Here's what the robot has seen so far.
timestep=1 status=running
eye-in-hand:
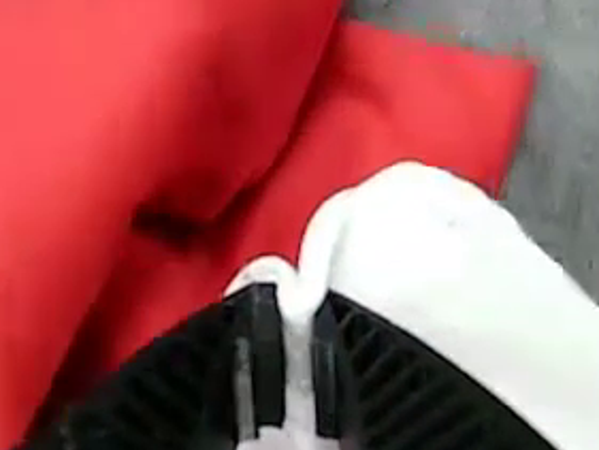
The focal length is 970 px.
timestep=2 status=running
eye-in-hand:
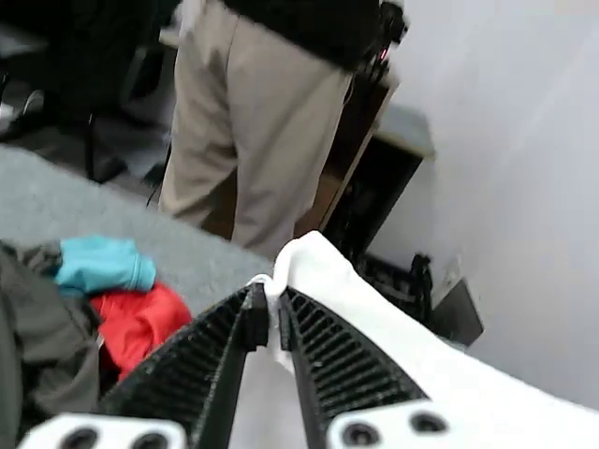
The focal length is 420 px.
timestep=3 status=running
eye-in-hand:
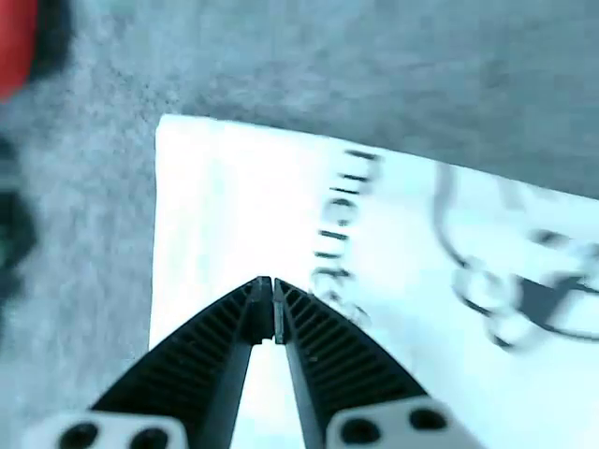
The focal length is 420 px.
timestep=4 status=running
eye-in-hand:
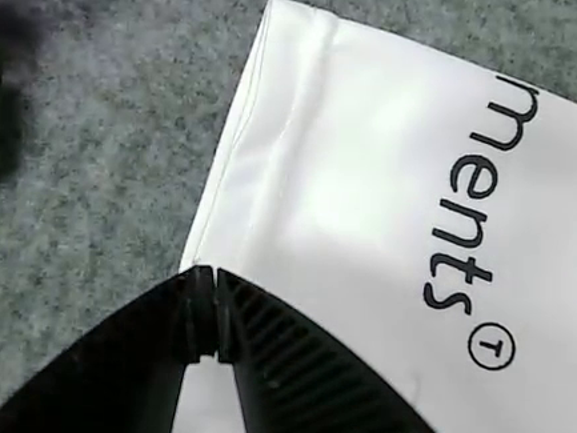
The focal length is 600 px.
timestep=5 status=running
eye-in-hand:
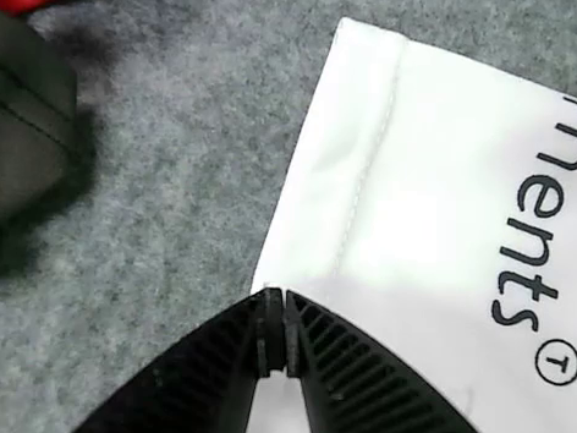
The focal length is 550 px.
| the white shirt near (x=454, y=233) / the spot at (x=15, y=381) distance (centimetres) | 11.9 |
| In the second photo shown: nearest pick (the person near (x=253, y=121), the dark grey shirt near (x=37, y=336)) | dark grey shirt |
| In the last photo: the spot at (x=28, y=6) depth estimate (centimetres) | 15.0 |
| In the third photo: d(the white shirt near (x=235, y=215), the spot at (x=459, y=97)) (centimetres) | 8.7 |
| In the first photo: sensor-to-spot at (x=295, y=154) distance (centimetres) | 20.0 |
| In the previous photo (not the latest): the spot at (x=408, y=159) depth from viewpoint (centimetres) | 15.6 |
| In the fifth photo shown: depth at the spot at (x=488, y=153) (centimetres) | 14.6 |
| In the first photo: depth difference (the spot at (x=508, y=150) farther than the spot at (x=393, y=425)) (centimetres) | 10.4 |
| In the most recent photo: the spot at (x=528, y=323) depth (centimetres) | 14.3 |
